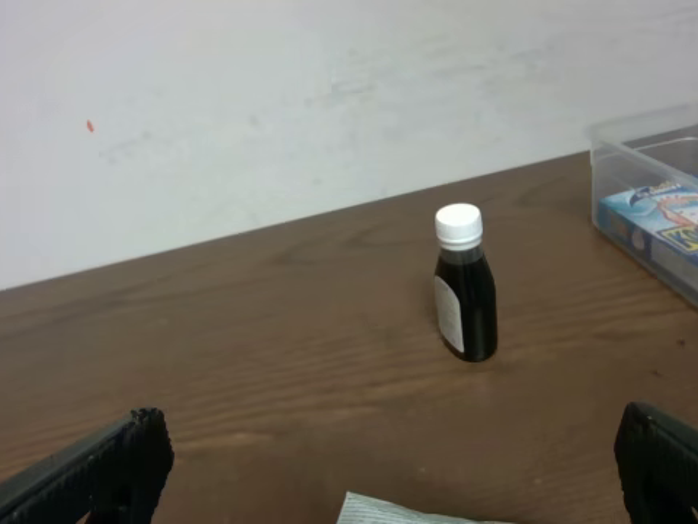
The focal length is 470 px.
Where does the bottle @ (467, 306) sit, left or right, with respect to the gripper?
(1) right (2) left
1

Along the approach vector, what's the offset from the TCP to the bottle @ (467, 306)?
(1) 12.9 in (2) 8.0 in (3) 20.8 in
2

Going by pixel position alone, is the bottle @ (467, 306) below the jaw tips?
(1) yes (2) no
2

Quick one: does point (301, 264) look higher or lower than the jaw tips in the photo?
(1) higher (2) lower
1

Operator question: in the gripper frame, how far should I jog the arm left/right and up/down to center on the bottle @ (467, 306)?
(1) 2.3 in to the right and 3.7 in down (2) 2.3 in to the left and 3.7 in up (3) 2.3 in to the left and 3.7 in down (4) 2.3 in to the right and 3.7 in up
1

